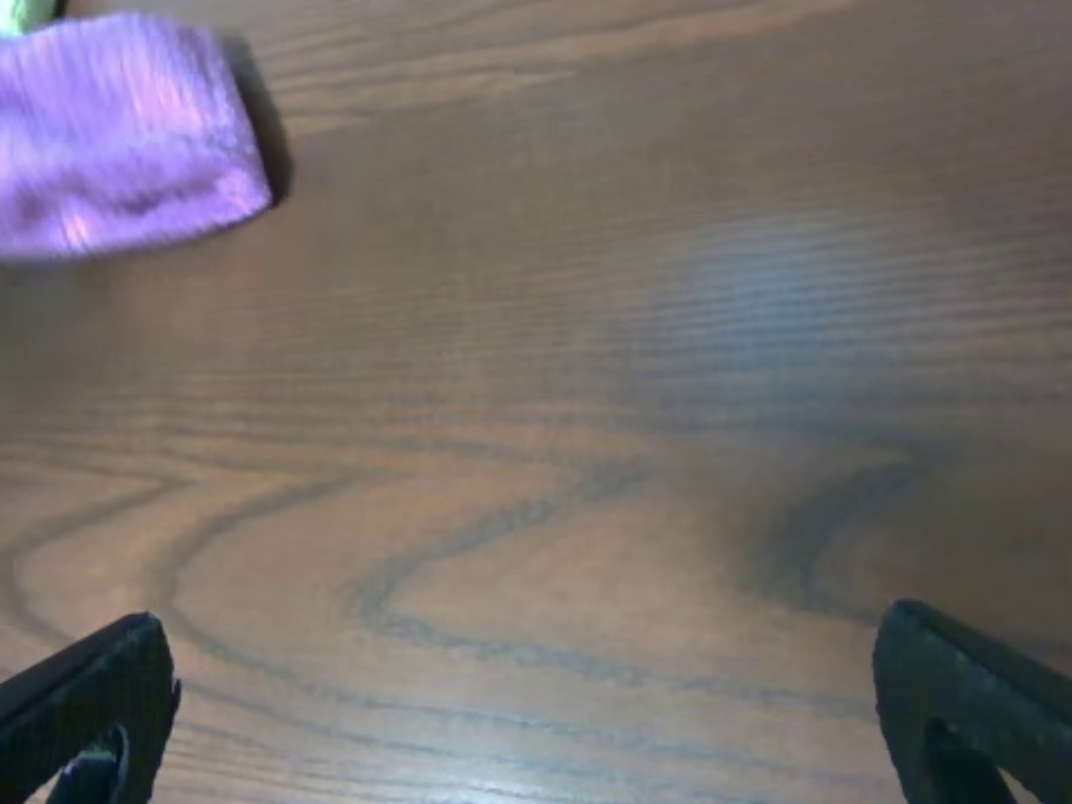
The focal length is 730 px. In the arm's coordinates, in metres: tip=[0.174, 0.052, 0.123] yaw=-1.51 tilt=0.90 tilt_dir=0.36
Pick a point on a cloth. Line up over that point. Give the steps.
Cloth: pixel (99, 159)
Going straight down, the gripper lands at: (666, 697)
Error right in the image ~ -0.223 m
Error up in the image ~ 0.218 m
Image right, in the arm's axes = (cos(yaw), sin(yaw)) = (cos(-1.51), sin(-1.51)) = (0.061, -0.998)
Image up, in the arm's axes = (-sin(yaw), cos(yaw)) = (0.998, 0.061)
Move = error right * image right + error up * image up = -0.223 * (0.061, -0.998) + 0.218 * (0.998, 0.061) = (0.204, 0.236) m
Goal = tip + move = (0.174, 0.052) + (0.204, 0.236) = (0.378, 0.288) m
Distance to move = sqrt(0.204**2 + 0.236**2) = 0.312 m
Lined up before the move (within 0.02 m)? 0.312 >= 0.02, so no
